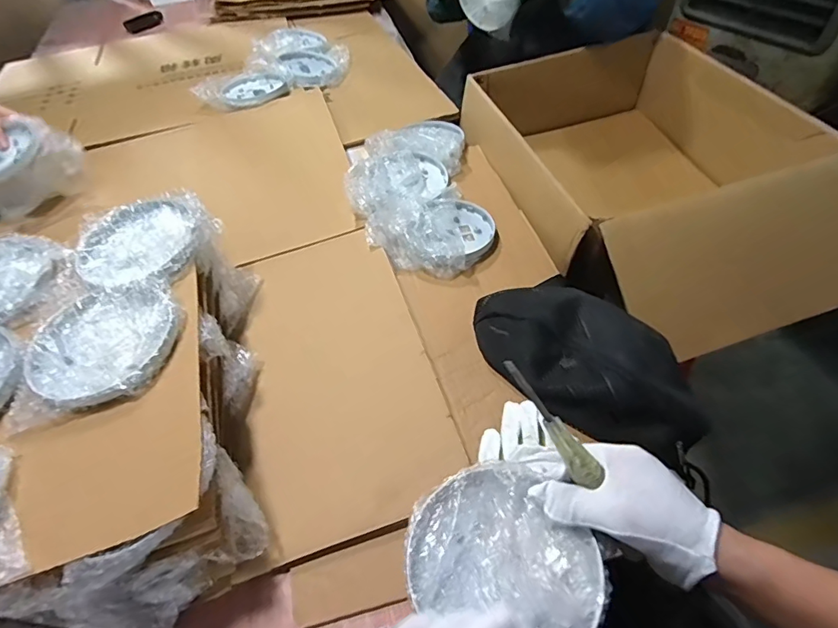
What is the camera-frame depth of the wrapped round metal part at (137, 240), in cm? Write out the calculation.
Edges: (74, 260), (220, 226)
True span across the line of sight ≈ 17.4 cm
Apparent span = √((220 - 74)² + (260 - 226)²) = 150 px
Focal length ≈ 470 px
Distance = focal length × true span / apparent span = 470 × 17.4 / 150 = 54.5 cm
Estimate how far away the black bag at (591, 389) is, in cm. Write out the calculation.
Edges: (481, 298), (704, 437)
True span across the line of sight ≈ 30.5 cm
Apparent span = √((704 - 481)² + (437 - 298)²) = 263 px
Distance = focal length × true span / apparent span = 470 × 30.5 / 263 = 54.5 cm
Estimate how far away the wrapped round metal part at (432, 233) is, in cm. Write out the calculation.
Edges: (374, 244), (487, 211)
True span across the line of sight ≈ 17.9 cm
Apparent span = √((487 - 374)² + (244 - 211)²) = 118 px
Distance = focal length × true span / apparent span = 470 × 17.9 / 118 = 71.3 cm
